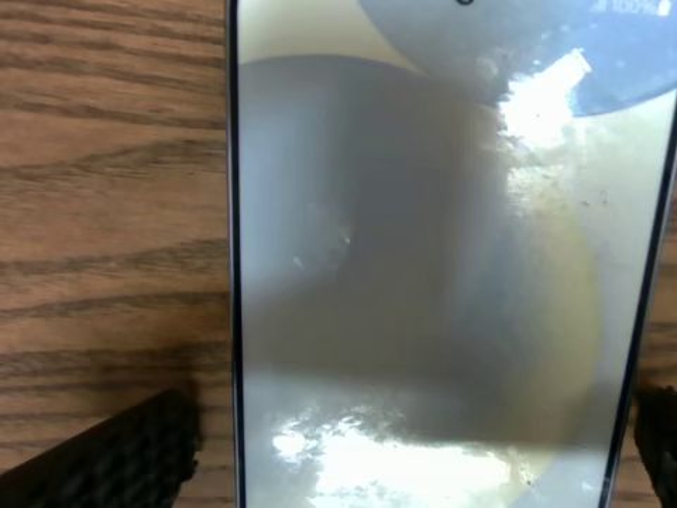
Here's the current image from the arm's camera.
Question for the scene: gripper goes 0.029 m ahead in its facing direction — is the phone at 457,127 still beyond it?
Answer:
nope
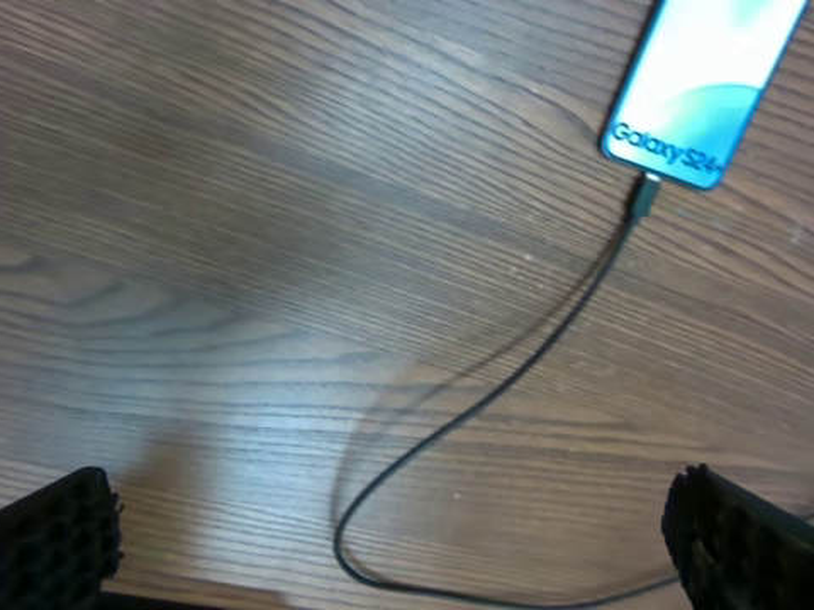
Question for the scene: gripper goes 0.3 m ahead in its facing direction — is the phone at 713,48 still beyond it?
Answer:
nope
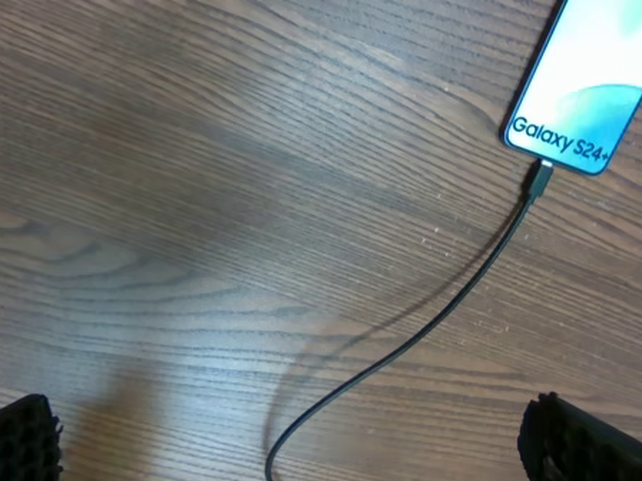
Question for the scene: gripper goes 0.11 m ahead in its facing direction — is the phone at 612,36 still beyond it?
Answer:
yep
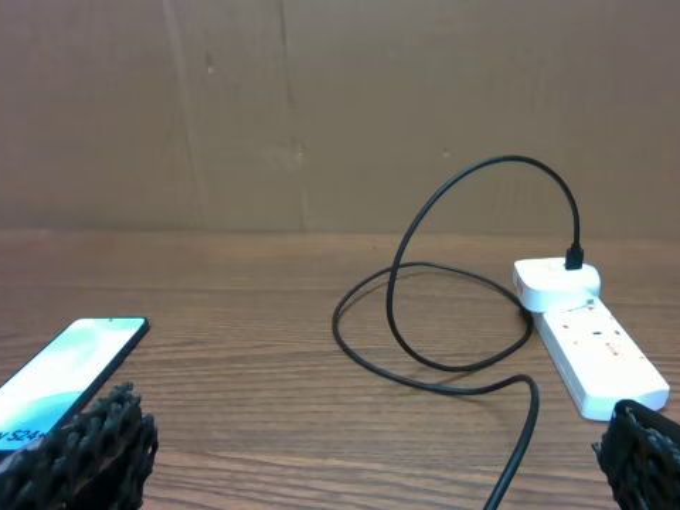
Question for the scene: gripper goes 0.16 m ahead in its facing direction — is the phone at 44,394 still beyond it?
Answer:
yep
